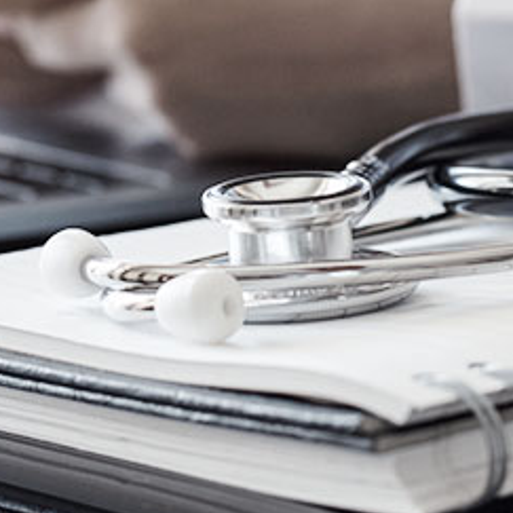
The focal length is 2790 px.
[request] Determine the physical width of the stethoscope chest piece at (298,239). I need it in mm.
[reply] 43 millimetres.
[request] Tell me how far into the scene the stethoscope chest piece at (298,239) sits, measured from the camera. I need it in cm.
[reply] 58.9 centimetres.
